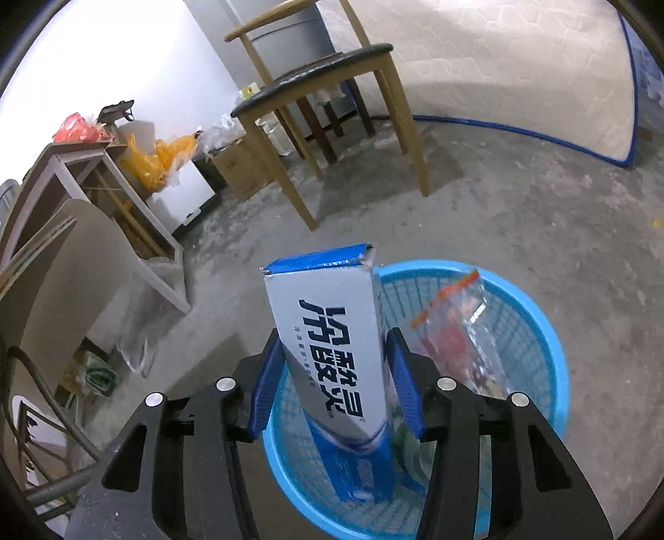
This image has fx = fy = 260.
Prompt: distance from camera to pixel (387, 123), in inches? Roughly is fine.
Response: 46 inches

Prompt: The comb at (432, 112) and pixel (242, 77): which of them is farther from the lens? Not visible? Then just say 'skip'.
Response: skip

